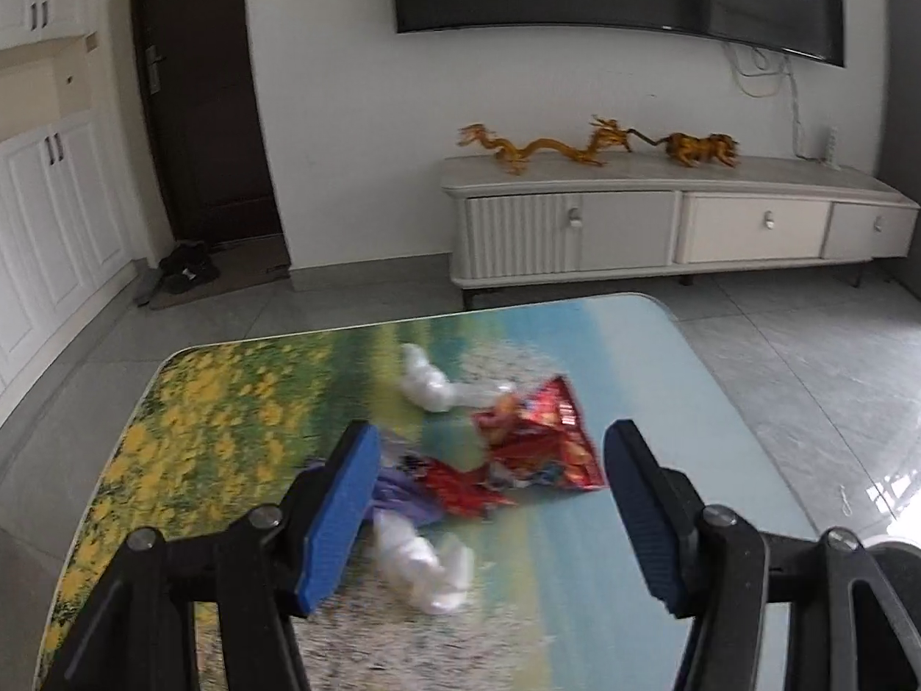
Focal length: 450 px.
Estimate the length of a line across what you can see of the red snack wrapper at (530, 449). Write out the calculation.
True size ≈ 6.6 cm
Edge pixels: (489, 465), (583, 430)
Size in the image = sqrt((583 - 489)^2 + (465 - 430)^2) = 100 px
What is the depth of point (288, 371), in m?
0.41
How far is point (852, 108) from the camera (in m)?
1.25
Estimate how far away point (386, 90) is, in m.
1.19
